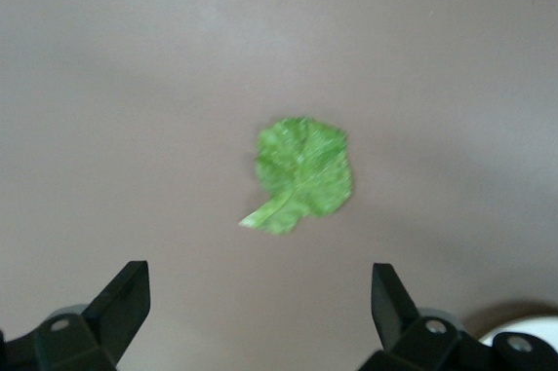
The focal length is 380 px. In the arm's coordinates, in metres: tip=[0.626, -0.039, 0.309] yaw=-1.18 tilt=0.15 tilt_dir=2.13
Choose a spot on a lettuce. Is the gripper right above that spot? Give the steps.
Lettuce: pixel (302, 172)
Going straight down, the gripper lands at: (313, 164)
Offset right in the image ≈ -0.012 m
Offset up in the image ≈ -0.011 m
Image right, in the arm's axes = (cos(yaw), sin(yaw)) = (cos(-1.18), sin(-1.18)) = (0.381, -0.925)
Image up, in the arm's axes = (-sin(yaw), cos(yaw)) = (0.925, 0.381)
Move = offset right × image right + offset up × image up = -0.012 × (0.381, -0.925) + (-0.011) × (0.925, 0.381) = (-0.015, 0.007) m
Target = tip + move = (0.626, -0.039) + (-0.015, 0.007) = (0.611, -0.032) m
Length of the move = √((-0.015)² + 0.007²) = 0.017 m
Lined up (within 0.02 m)? 0.017 < 0.02, so yes
